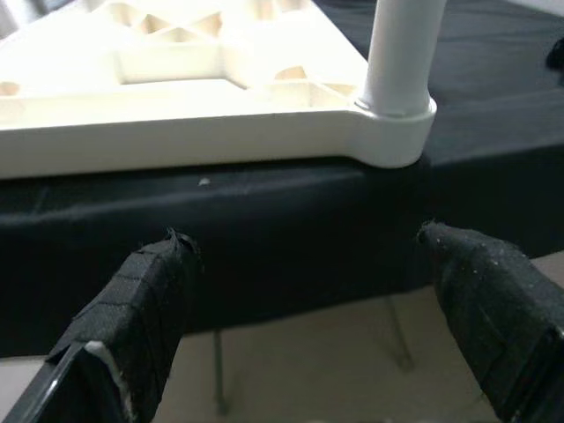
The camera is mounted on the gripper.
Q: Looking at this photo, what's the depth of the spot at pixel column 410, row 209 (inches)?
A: Maybe 9.1in.
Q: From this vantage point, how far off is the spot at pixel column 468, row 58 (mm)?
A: Somewhere near 411mm.
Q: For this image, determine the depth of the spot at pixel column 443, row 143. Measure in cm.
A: Somewhere near 25.0cm.
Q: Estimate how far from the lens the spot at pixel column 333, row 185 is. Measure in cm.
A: The spot at pixel column 333, row 185 sits about 21.5cm away.
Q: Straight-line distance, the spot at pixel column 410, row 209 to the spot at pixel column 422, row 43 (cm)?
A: It comes to 9.9cm.
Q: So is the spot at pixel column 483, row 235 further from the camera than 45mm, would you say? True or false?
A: True.
